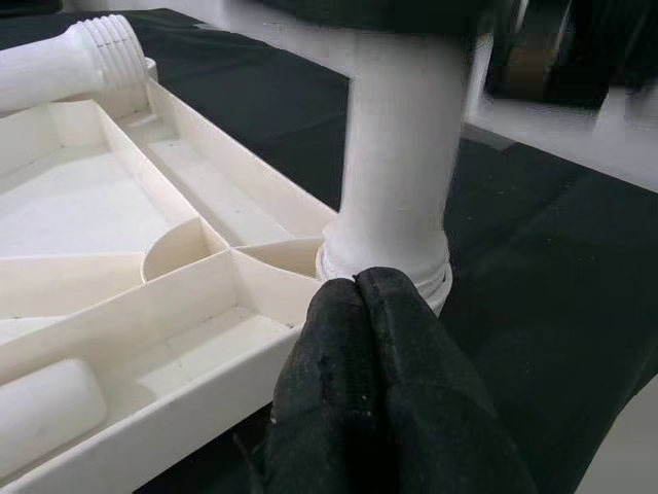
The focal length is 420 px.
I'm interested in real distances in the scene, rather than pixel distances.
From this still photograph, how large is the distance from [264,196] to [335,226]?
94 mm

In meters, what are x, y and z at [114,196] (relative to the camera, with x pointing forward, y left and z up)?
(0.248, 0.130, 0.030)

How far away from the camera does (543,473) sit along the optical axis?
13.1 cm

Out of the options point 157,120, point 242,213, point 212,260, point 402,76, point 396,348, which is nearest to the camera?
point 396,348

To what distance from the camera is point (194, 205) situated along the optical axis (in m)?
0.239

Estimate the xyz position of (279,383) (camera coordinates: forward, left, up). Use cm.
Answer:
(7.0, 0.9, -2.3)

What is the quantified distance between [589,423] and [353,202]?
0.112 metres

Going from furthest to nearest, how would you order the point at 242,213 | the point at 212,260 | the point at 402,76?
the point at 242,213
the point at 212,260
the point at 402,76

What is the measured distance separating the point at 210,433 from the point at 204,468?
10 millimetres

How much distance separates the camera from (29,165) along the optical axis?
10.80 inches

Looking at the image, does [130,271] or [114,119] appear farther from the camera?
[114,119]

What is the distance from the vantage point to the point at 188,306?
0.533 ft

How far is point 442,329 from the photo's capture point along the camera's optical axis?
0.070 metres

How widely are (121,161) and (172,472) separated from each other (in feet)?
0.705

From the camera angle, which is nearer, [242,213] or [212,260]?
[212,260]

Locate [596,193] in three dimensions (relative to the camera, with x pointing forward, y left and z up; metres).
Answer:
(0.262, -0.166, 0.033)

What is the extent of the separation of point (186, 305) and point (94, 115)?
0.200 meters

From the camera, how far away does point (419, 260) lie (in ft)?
0.453

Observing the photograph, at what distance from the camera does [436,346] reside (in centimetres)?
6.4

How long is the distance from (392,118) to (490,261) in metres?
0.127

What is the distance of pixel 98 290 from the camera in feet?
0.546

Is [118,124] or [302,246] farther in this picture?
[118,124]

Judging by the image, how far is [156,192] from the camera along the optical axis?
229 mm
